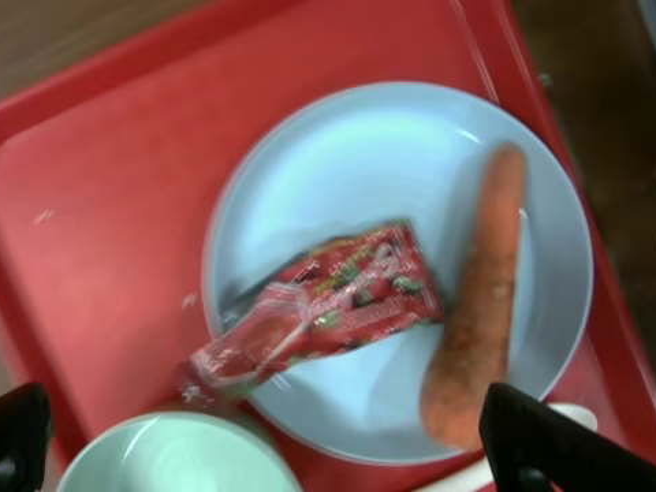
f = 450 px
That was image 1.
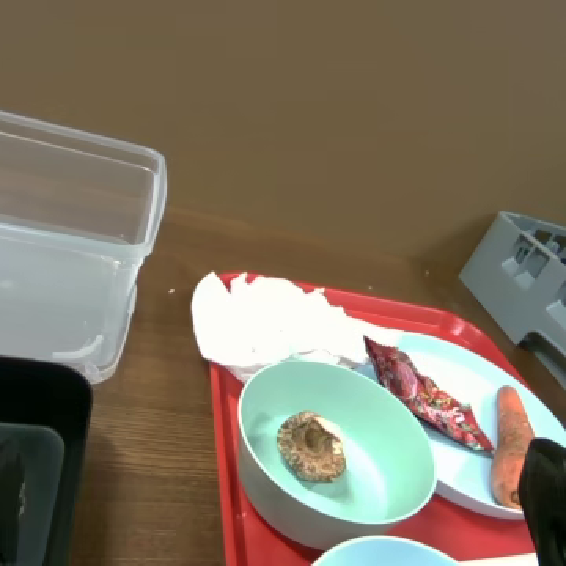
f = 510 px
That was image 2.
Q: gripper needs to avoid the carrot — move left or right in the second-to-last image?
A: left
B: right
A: A
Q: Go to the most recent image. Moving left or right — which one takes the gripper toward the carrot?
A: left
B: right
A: B
